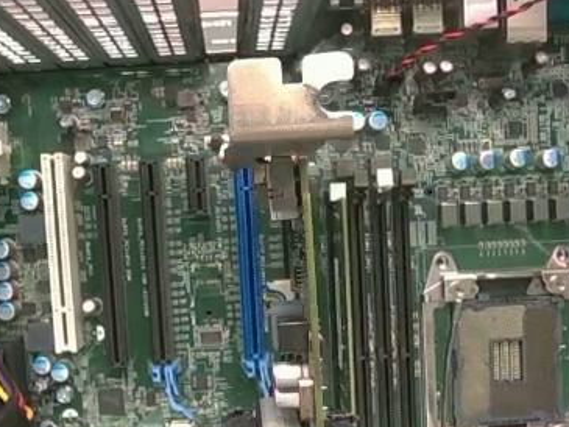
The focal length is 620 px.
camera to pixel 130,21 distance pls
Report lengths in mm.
around 213 mm
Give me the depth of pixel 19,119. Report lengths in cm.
around 26.7 cm
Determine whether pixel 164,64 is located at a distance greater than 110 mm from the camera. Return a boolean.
true
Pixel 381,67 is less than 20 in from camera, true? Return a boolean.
true
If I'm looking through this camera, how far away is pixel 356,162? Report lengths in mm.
around 278 mm
